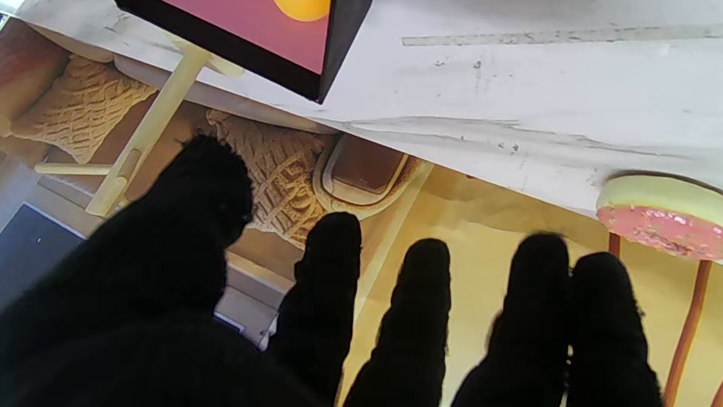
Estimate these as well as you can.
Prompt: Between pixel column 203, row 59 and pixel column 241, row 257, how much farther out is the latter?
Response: about 14.9 cm

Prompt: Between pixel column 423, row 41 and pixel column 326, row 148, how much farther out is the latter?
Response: about 34.5 cm

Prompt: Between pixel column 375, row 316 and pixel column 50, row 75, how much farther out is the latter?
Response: about 31.5 cm

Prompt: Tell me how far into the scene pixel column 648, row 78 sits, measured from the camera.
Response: about 22.6 cm

